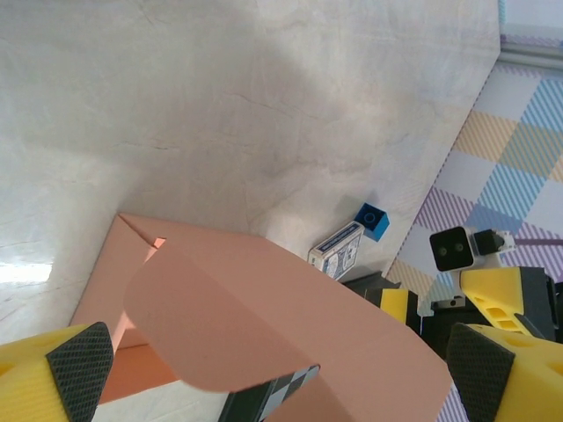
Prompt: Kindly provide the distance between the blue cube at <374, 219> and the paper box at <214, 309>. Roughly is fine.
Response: The distance from the blue cube at <374, 219> to the paper box at <214, 309> is 0.34 m.

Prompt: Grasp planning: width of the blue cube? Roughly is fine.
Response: The breadth of the blue cube is about 0.04 m.

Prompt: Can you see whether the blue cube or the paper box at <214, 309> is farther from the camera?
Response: Measured from the camera, the farther of the blue cube and the paper box at <214, 309> is the blue cube.

